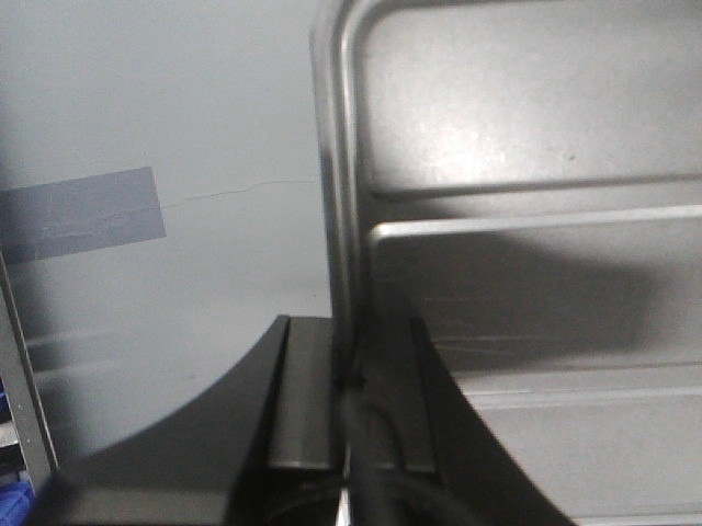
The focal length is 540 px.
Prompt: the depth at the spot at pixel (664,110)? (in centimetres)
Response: 11.3cm

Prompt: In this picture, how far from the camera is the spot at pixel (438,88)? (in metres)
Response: 0.110m

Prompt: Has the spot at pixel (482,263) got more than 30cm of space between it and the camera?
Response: no

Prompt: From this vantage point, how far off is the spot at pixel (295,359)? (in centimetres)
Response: 9.8cm

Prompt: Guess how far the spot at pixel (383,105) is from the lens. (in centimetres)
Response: 11.0cm

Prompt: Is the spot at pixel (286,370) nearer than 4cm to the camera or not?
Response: no

